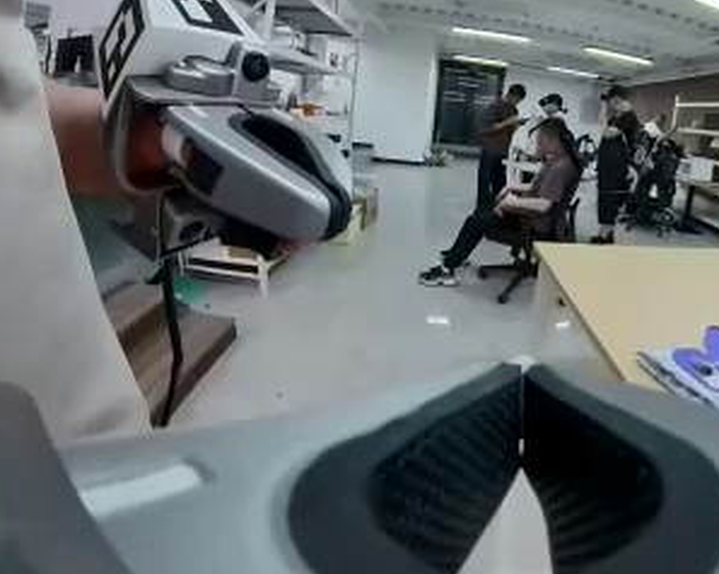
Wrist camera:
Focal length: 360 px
between point [495, 121] and point [433, 297] which is further from camera
Point [495, 121].

Order point [218, 300] and point [536, 37] by distance to the camera: which is closest?
Point [218, 300].

Of point [411, 256] and point [466, 95], which one is farther from the camera?
Point [466, 95].

What is the Euclidean distance between point [433, 297] and point [411, 256]? Report lengths in metres.
About 0.72 m.

Can you tell how far point [457, 59] is from the camera? Report lengths in metres.
About 4.56 m.

